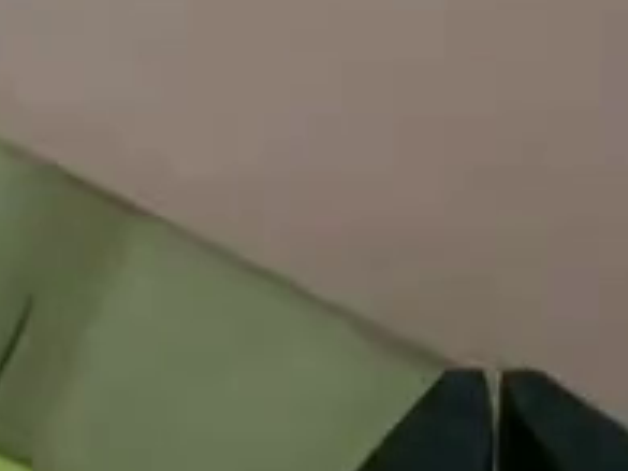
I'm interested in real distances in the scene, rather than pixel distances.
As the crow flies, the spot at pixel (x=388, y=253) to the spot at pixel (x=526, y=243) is 0.6 inches.
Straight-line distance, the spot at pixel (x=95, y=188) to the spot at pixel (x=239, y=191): 0.7 inches.
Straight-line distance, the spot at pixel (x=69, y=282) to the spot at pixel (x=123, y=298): 0.3 inches.
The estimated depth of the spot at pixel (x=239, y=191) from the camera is 4.9 inches.
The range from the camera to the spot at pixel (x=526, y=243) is 4.7 inches.
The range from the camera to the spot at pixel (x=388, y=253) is 4.8 inches.
